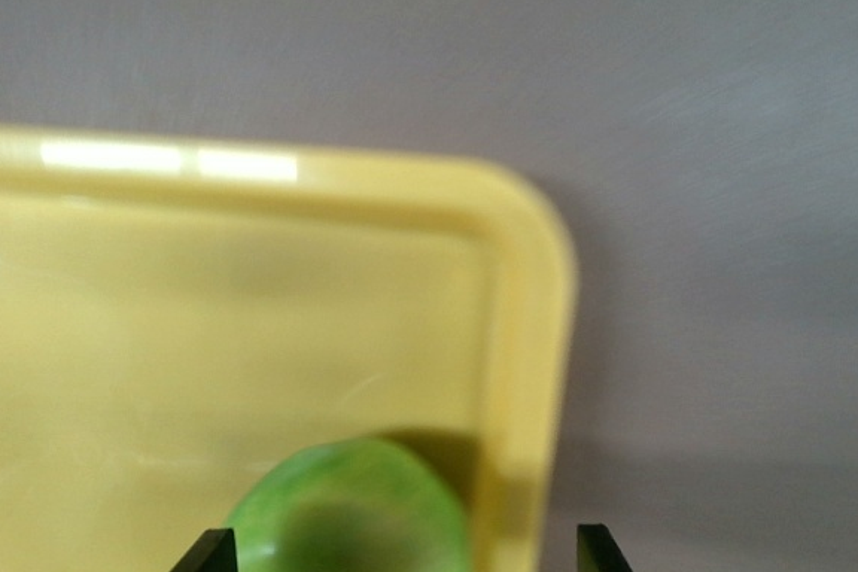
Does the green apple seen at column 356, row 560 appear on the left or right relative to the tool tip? Left, that's it.
